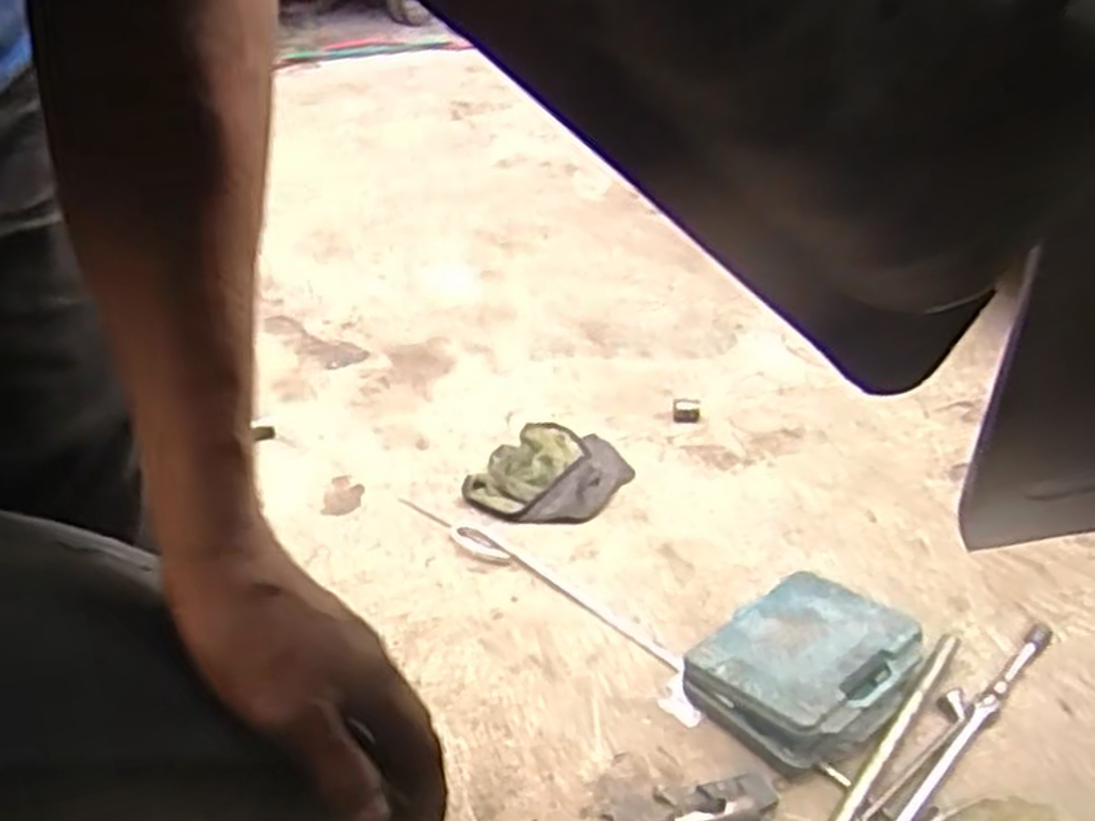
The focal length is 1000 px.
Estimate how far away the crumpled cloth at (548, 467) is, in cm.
146.1
